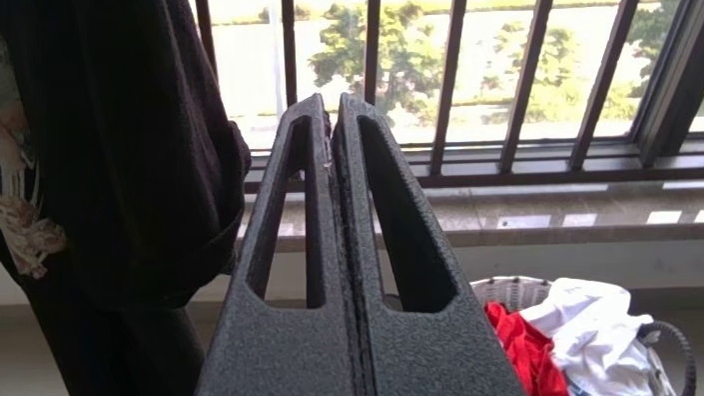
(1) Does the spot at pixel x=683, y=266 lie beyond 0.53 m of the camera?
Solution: Yep.
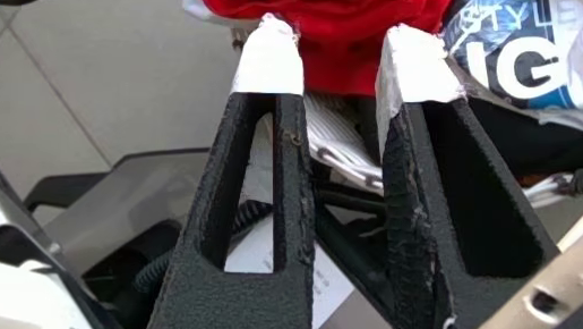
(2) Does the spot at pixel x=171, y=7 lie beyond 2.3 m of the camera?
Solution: Nope.
